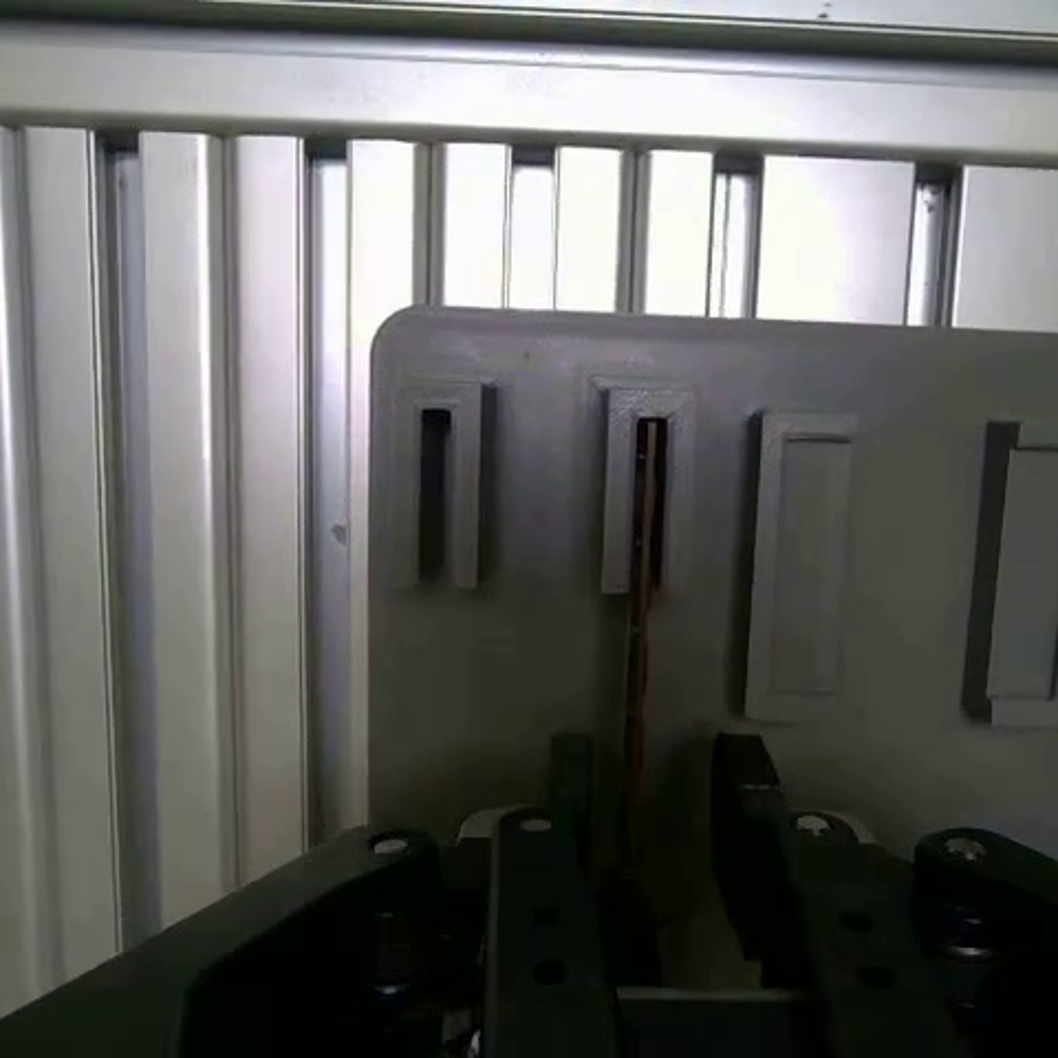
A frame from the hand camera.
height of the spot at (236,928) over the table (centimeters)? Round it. 9
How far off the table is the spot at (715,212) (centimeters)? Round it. 0
